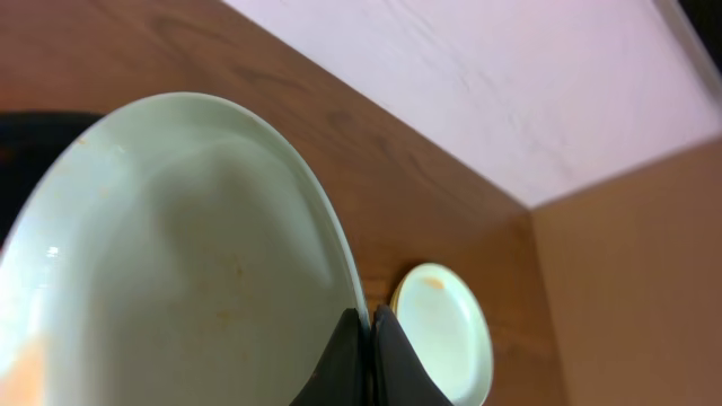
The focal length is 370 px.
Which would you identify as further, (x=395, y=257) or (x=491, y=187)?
(x=491, y=187)

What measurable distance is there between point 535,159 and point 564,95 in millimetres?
156

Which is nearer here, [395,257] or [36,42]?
[36,42]

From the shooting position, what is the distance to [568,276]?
0.717m

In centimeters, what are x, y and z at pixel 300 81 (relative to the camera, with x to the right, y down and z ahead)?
(-8.4, -17.6, 53.7)

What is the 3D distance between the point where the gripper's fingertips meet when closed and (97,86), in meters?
0.383

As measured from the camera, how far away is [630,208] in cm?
68.7

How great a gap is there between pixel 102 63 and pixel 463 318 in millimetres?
541

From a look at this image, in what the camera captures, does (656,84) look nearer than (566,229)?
Yes

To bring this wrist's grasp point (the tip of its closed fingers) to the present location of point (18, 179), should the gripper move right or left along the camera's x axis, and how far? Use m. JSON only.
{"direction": "left", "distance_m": 0.257}

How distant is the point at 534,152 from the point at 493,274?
0.828 ft

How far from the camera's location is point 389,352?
68 mm

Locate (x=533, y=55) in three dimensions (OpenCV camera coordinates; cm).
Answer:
(26.1, -21.7, 54.1)

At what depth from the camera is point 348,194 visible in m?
0.502

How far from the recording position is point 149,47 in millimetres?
400

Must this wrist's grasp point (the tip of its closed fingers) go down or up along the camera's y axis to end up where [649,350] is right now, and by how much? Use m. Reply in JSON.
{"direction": "down", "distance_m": 0.202}

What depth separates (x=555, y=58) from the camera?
54.0cm

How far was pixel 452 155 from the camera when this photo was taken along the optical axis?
73.2 centimetres

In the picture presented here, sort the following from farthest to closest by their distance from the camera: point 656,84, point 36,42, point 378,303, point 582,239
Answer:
point 582,239 → point 656,84 → point 378,303 → point 36,42

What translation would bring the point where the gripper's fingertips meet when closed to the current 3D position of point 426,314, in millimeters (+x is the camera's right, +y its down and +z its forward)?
(93, 117, 398)

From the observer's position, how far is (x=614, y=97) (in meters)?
0.589

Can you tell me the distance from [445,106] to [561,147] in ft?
0.816

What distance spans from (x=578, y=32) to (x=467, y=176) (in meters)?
0.308

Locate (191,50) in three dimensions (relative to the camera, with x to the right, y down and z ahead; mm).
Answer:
(-199, -181, 435)

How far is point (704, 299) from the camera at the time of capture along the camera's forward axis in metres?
0.553

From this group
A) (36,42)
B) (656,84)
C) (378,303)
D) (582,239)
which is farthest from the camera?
(582,239)

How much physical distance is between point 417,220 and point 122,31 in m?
0.446
